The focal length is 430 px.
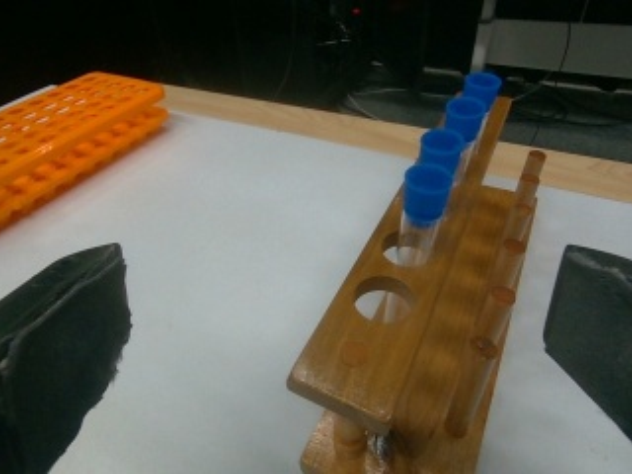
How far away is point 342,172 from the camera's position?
383 millimetres

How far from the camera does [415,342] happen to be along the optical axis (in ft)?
0.483

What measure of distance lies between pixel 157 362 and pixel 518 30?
161.7 cm

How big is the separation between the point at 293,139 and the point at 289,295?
208mm

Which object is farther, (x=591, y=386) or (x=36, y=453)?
(x=591, y=386)

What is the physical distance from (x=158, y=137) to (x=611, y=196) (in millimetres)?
432

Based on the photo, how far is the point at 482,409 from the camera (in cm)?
20.0

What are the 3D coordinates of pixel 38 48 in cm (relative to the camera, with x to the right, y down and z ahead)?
(-80.0, -54.4, 118.2)

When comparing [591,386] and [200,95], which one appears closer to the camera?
[591,386]

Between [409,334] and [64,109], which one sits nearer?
[409,334]

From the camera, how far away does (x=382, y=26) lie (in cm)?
187.6

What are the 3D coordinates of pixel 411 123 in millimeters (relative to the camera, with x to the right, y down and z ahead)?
(388, -464, 1777)

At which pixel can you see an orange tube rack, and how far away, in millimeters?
(32, 149), 357 millimeters

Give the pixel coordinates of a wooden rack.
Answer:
(427, 326)

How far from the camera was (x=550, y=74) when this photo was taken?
1875 mm

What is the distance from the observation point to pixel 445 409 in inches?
7.91

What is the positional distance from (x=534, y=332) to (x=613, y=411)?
188 millimetres

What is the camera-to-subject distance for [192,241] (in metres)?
0.323

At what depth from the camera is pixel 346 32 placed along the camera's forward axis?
1.852 m
